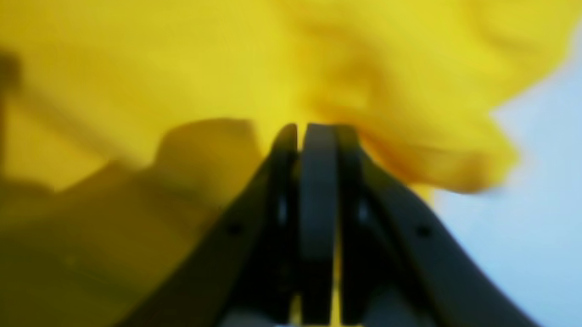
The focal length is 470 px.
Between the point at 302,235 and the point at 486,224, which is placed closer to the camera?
the point at 302,235

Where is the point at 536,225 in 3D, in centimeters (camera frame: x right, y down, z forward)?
(12.5, 3.2, 22.5)

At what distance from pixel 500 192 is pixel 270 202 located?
156 millimetres

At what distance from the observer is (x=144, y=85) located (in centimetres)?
14.2

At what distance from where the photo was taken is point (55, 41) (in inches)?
5.18

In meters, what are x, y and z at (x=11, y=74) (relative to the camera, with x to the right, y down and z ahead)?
(-0.073, -0.023, 0.130)

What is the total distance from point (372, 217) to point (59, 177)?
99 millimetres

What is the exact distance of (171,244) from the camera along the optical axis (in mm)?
156

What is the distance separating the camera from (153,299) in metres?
0.069

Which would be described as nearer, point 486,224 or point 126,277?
point 126,277

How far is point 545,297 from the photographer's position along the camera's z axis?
0.806ft

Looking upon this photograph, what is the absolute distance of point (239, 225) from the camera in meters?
0.085

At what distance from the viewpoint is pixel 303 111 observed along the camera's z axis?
15.8 centimetres

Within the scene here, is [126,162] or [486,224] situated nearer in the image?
[126,162]

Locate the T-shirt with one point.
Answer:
(310, 16)

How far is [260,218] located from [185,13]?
8.1 centimetres

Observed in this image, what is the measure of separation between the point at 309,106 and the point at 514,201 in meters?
0.122

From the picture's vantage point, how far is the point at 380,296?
85 mm
